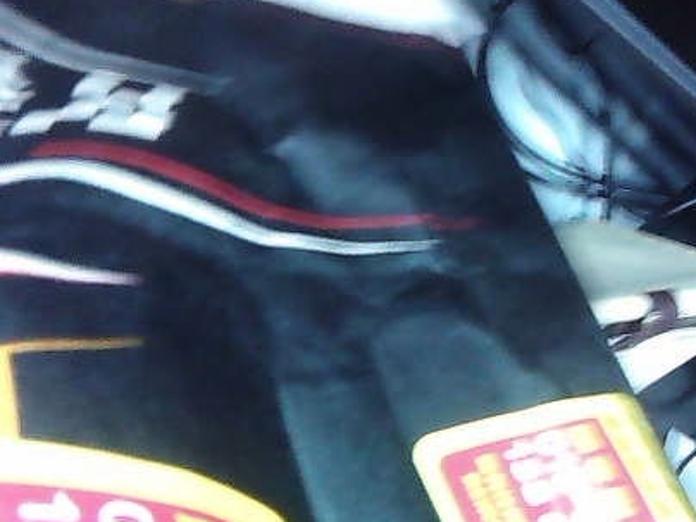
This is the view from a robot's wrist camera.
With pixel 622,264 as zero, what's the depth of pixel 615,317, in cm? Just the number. -5.8
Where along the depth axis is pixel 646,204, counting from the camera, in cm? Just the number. 52.1
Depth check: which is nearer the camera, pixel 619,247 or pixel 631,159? pixel 619,247
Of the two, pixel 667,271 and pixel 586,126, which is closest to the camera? pixel 667,271
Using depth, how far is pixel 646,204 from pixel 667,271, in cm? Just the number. 14.9
